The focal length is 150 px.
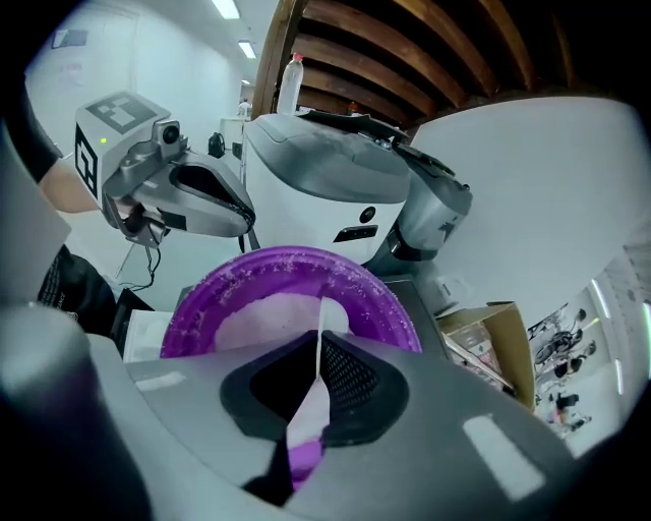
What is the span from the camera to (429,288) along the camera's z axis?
0.746 metres

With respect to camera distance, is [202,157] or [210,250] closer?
[202,157]

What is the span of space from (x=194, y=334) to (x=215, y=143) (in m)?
3.758

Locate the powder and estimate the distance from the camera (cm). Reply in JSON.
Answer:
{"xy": [259, 321], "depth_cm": 14.2}

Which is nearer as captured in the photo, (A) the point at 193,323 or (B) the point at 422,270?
(A) the point at 193,323

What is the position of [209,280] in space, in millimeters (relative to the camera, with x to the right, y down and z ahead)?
(-77, 16, 89)

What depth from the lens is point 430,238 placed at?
30.54 inches

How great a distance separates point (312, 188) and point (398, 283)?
0.977ft

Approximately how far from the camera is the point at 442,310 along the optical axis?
26.91 inches

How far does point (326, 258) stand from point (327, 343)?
0.068 meters

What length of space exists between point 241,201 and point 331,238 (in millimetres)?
288

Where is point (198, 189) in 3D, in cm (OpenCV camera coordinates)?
(-12.4, -6.6, 12.2)

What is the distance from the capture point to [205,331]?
3.77 inches

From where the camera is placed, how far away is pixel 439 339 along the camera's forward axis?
0.920 feet

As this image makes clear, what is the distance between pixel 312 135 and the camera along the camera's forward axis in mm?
263

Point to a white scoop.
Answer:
(320, 329)

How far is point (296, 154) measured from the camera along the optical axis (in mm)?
260

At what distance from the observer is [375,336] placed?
133 millimetres

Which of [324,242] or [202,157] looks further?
[324,242]
